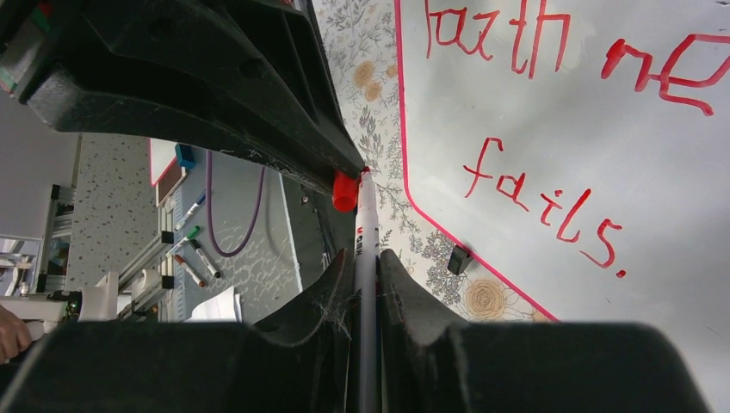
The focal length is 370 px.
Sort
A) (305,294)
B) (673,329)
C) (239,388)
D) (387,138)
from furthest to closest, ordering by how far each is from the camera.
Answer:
(387,138) → (673,329) → (305,294) → (239,388)

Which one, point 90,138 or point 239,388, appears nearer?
point 239,388

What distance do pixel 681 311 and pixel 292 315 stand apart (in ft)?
0.744

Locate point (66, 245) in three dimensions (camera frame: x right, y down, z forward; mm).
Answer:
(-1605, 186, 1959)

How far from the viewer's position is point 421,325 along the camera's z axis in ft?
0.246

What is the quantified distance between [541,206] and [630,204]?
0.195 feet

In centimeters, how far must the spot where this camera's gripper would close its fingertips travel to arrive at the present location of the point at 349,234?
34.5

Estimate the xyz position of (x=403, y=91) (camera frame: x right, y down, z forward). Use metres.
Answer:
(0.030, -0.103, 0.323)

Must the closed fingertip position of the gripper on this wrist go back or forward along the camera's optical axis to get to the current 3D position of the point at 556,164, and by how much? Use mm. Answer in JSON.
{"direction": "forward", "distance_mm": 79}

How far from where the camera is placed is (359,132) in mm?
524

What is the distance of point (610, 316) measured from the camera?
24.5 cm

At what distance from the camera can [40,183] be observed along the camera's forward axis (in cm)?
199.2

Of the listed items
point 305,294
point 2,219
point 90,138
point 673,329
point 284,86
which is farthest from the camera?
point 90,138

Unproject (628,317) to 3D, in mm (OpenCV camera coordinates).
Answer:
(165, 68, 234)

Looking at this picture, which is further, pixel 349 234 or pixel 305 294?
pixel 349 234

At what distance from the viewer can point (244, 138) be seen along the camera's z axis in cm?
15.0

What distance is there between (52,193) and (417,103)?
96.55 inches

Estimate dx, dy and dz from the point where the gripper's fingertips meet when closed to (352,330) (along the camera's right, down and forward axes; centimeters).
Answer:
(-0.4, 1.6, -4.3)

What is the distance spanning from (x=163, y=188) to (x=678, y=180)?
987mm

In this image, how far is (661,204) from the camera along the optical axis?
0.610 ft

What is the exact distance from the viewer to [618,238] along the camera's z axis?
0.216m

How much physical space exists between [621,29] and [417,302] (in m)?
0.164

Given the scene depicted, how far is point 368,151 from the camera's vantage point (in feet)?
1.661

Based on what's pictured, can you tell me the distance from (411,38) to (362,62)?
0.931ft

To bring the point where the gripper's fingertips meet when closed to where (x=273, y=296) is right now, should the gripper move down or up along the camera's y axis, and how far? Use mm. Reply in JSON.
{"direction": "down", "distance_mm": 112}

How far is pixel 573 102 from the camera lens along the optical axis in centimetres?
20.1

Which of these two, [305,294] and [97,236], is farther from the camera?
[97,236]
